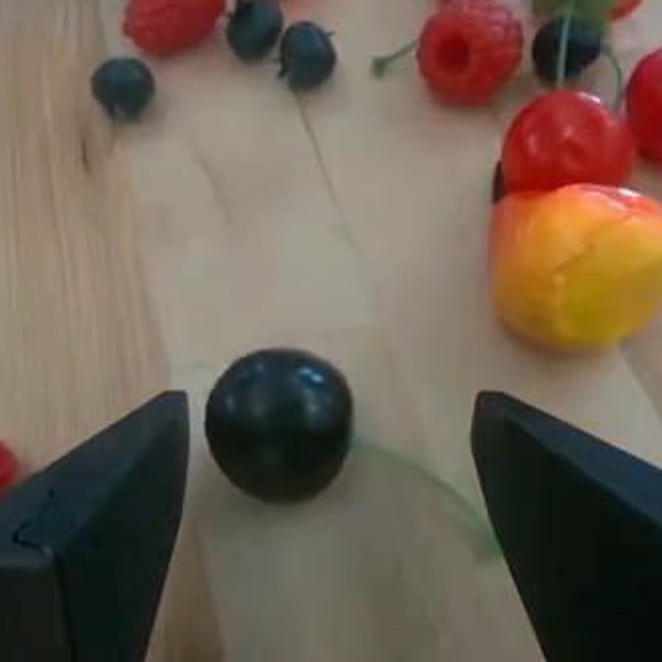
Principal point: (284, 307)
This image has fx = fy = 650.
Input: Tell me the x, y and z of the dark round berry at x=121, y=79 as seen from the camera, in centimetres, with x right, y down, z forward.
Output: (-3.8, -5.4, 15.3)
